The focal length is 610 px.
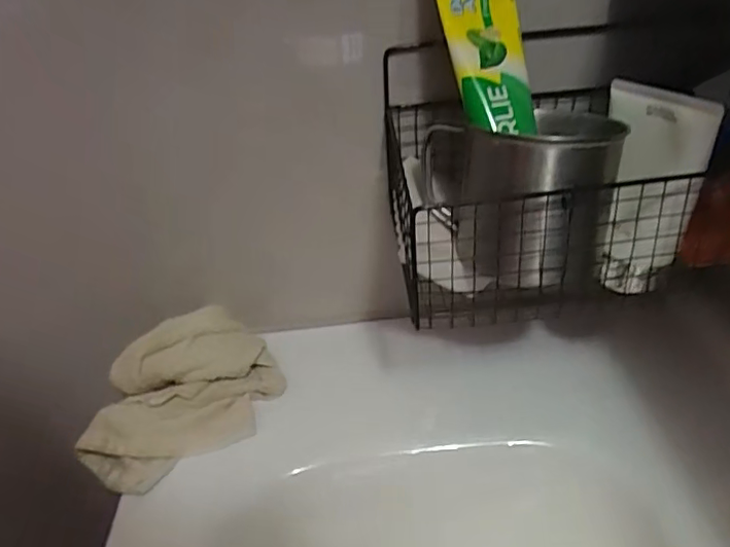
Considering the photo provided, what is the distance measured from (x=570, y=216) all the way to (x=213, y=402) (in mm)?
295

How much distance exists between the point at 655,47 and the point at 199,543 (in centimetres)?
48.9

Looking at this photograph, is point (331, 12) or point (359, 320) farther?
point (359, 320)

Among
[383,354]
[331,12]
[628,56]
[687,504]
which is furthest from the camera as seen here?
[383,354]

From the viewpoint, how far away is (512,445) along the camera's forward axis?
443 millimetres

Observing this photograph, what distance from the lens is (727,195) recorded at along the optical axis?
0.384 metres

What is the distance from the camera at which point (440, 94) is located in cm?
46.1

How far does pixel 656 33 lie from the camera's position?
44.1 centimetres

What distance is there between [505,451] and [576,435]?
0.052 meters

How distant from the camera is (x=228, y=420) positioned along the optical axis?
0.468 meters

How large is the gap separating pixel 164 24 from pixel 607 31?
32.9 centimetres

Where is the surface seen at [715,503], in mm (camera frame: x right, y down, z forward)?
(230, 151, 398)

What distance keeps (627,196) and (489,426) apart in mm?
202

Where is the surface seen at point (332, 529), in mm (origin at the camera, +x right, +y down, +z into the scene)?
(-24, 185, 437)

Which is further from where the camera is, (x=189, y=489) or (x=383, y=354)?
(x=383, y=354)

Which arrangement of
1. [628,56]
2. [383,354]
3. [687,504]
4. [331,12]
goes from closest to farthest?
1. [331,12]
2. [687,504]
3. [628,56]
4. [383,354]

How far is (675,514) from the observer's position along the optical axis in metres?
0.406

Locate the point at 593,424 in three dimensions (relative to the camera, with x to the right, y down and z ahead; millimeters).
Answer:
(164, 109, 436)

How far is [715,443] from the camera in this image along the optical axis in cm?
40.9

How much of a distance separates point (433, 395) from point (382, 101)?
0.227 m

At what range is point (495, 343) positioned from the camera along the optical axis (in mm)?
517

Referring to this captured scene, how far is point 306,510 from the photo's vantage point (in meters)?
0.437

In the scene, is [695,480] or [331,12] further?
[695,480]
